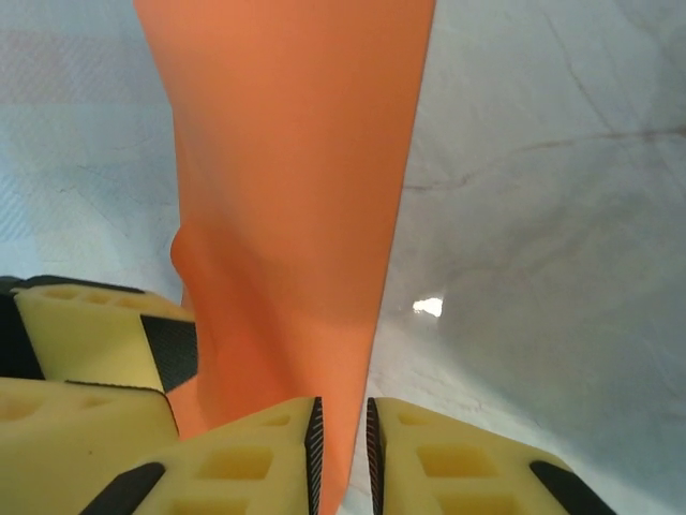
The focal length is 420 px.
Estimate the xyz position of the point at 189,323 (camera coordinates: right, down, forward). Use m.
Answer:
(-0.049, 0.021, 0.138)

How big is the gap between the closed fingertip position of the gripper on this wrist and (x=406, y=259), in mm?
39

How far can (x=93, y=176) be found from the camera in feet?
0.693

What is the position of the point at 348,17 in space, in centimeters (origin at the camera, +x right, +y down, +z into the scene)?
(0.2, -5.3, 9.3)

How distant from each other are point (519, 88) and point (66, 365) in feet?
0.491

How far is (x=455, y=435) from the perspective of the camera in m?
0.071

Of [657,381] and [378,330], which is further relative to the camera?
[378,330]

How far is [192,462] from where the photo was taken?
64 millimetres

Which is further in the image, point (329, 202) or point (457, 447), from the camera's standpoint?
point (329, 202)

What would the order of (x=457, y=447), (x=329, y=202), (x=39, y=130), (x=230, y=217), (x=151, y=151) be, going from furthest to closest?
(x=39, y=130) → (x=151, y=151) → (x=230, y=217) → (x=329, y=202) → (x=457, y=447)

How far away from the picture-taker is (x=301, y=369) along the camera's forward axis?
13.8 centimetres

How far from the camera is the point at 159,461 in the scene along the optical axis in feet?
0.209

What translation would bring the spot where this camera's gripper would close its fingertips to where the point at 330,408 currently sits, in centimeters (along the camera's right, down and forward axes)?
(-0.4, 1.3, 4.1)

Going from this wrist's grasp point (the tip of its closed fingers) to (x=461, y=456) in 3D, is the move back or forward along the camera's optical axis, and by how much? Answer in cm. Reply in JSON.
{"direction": "back", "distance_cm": 2.3}

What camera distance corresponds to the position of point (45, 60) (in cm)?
20.9

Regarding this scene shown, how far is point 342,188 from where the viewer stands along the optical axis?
0.108 meters

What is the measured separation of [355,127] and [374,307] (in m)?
0.046

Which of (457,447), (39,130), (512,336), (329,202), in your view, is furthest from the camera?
(39,130)

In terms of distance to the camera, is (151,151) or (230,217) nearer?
(230,217)

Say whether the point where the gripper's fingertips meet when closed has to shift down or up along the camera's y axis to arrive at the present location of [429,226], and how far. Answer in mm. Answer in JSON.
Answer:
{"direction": "up", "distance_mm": 42}

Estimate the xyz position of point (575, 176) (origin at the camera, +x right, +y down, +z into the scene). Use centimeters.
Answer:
(4.1, -1.4, 7.3)

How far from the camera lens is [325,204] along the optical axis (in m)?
0.113

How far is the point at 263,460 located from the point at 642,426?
69 mm

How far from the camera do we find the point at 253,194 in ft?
0.423

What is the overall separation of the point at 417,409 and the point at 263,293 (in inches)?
2.91

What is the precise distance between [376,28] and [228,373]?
141 millimetres
